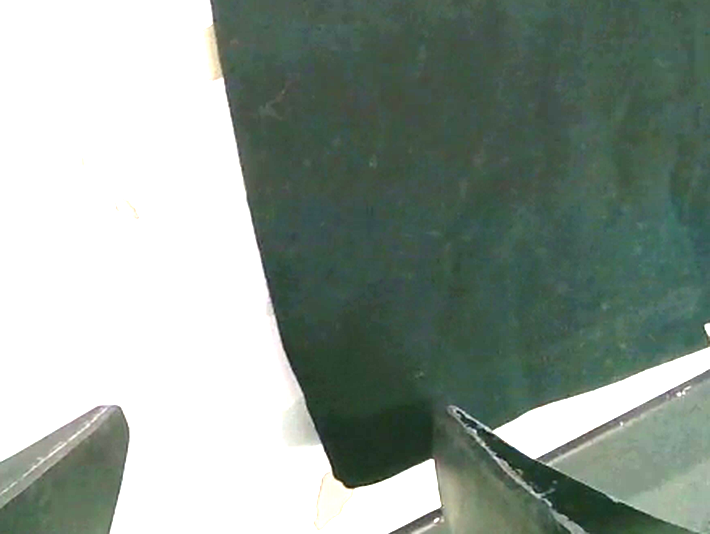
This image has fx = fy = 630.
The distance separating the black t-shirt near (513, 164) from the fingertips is 3.5 inches.
